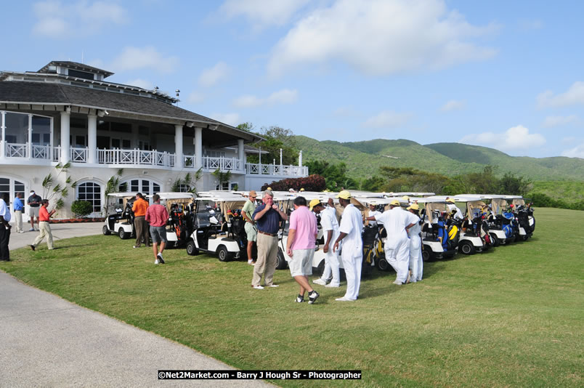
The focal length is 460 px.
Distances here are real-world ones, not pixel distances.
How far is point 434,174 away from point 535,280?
2009 inches

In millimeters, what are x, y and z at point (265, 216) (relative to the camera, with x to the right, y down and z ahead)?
(-484, 404, 8422)

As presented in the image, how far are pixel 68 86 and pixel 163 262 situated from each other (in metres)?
22.8

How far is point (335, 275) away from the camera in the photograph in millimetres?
8711

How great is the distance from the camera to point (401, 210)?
9.21m

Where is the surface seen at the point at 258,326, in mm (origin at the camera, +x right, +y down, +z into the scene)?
(-426, 1707, 5941)

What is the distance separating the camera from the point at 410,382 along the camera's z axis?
13.9 ft

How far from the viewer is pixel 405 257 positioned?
9125 millimetres

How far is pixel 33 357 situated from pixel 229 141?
1264 inches

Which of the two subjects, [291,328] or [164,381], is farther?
[291,328]

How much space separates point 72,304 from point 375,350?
4.86 meters

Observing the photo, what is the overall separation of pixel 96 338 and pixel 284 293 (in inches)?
134

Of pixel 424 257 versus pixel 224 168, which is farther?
pixel 224 168

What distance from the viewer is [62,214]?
23.9 meters

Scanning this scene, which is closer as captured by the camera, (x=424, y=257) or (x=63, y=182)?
(x=424, y=257)

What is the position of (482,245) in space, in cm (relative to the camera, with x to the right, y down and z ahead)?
(547, 147, 1324)

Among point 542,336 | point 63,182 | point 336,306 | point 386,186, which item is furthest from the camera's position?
point 386,186

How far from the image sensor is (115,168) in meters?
25.8

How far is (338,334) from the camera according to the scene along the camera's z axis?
557 centimetres

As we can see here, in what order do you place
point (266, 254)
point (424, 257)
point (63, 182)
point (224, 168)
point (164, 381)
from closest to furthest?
point (164, 381)
point (266, 254)
point (424, 257)
point (63, 182)
point (224, 168)

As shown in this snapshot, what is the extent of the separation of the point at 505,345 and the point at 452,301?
8.37ft

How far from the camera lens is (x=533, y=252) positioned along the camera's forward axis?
1433 cm

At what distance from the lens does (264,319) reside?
6.30 meters
